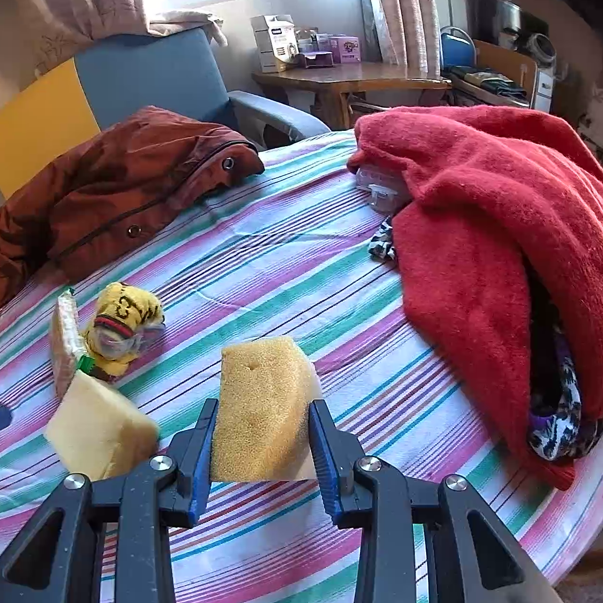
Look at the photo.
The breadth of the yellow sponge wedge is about 32 millimetres.
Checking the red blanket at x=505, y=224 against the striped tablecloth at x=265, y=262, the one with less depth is the red blanket.
